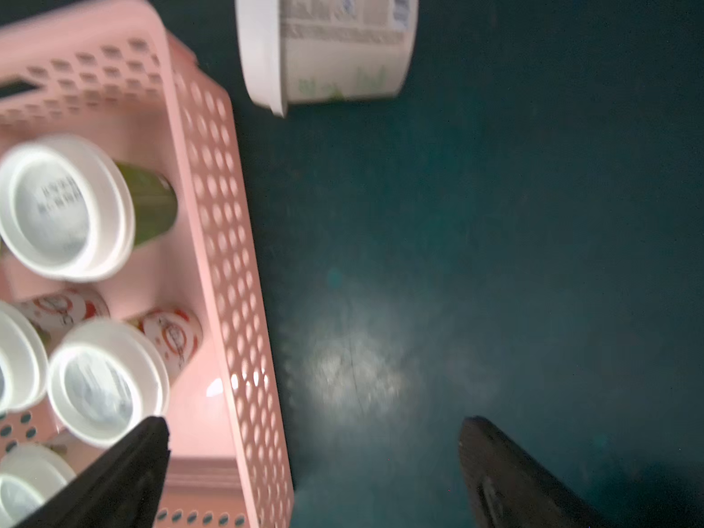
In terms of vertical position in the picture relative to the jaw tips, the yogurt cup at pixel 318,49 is further up.
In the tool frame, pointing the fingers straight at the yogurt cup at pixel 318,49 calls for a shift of 0.3 cm to the right and 10.9 cm up.
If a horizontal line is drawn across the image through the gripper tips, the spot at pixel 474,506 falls below it.
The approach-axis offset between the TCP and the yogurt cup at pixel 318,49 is 11.2 cm.
